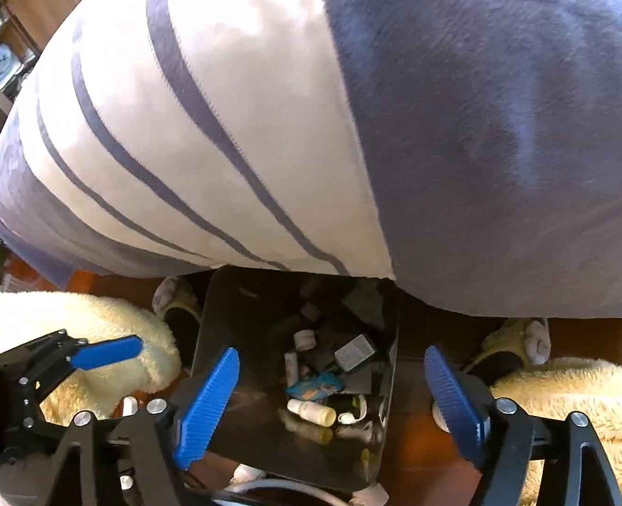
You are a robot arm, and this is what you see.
### Find the distance between the spot at pixel [109, 171] and the camera.
The depth is 0.109 meters.

### What's the straight distance from the spot at pixel [257, 253] over to the spot at pixel [229, 251]?
0.023 meters

### How much further from the camera does the spot at pixel [280, 310] appear to be than the spot at pixel [367, 266]?
0.078 meters, approximately.

### What distance is the spot at pixel [354, 133] from the camera at?
Maybe 0.072 meters.

